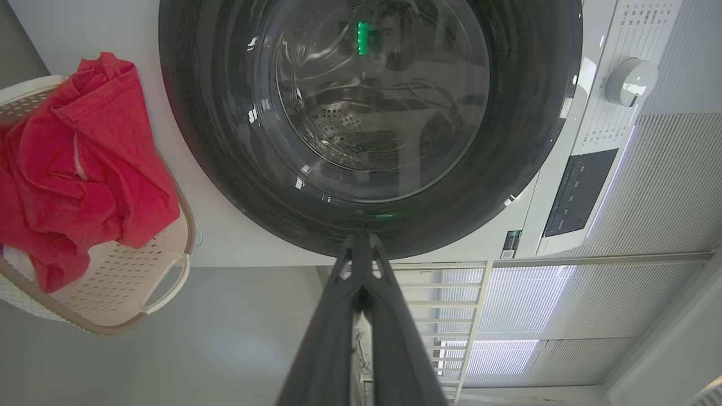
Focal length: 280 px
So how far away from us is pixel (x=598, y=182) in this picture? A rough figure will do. 0.38 m
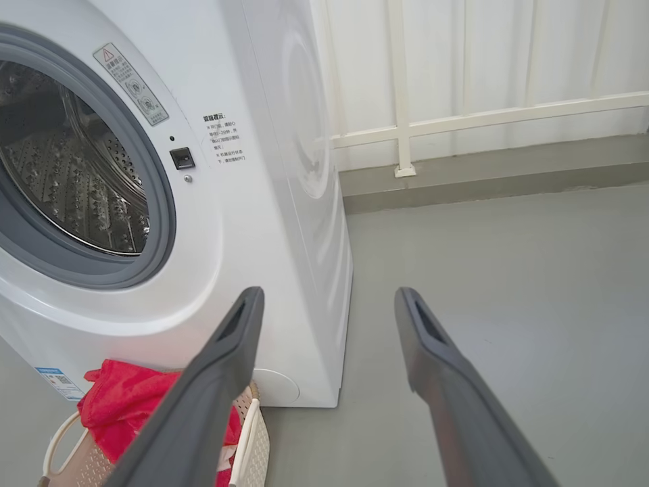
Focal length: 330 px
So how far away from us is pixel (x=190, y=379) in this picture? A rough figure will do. 0.07 m
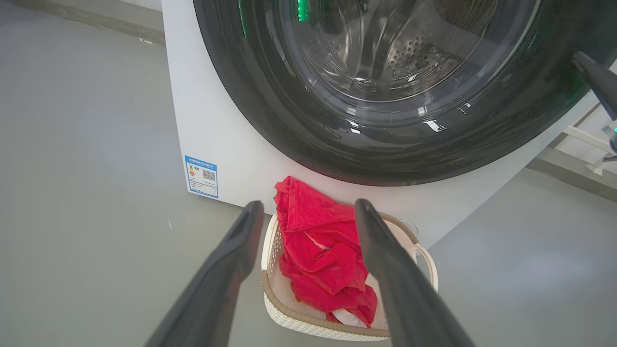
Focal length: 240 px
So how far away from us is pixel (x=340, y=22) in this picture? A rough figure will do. 0.30 m
